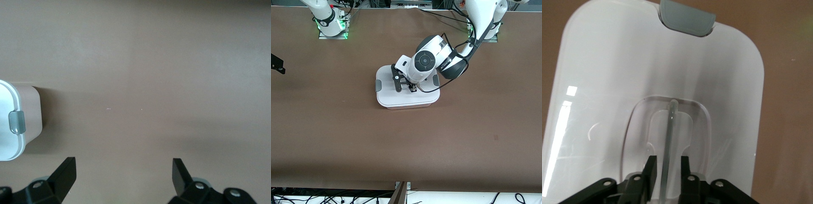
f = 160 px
What distance lies between the thin handle bar @ (x=671, y=123) and the tips of the gripper (centimetres)? Answer in JSON.
Answer:
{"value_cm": 5.2}
wrist camera: gripper needs up or down to point at the lid @ (x=618, y=63)? Answer in JSON.
Answer:
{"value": "up"}
To grab the lid @ (x=618, y=63), do I steer left or right? Answer in JSON.
Answer:
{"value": "left"}
Tell me the along-axis distance from the gripper's tips to the lid @ (x=618, y=63). Use centimetres. Answer in JSON.
Answer:
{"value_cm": 4.8}
